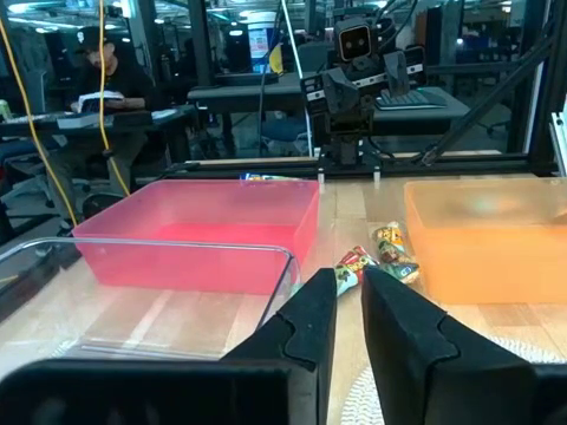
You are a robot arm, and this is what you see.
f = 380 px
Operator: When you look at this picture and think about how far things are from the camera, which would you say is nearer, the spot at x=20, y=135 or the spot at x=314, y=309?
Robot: The spot at x=314, y=309, by the look of it.
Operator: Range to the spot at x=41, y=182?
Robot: The depth is 94.1 inches.
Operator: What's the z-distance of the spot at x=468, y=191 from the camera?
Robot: Close to 19.1 inches.
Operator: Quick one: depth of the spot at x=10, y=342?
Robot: 15.0 inches from the camera.
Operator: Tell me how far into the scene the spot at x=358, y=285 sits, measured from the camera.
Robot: 16.0 inches or so.
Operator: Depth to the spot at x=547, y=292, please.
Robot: Depth: 13.5 inches.
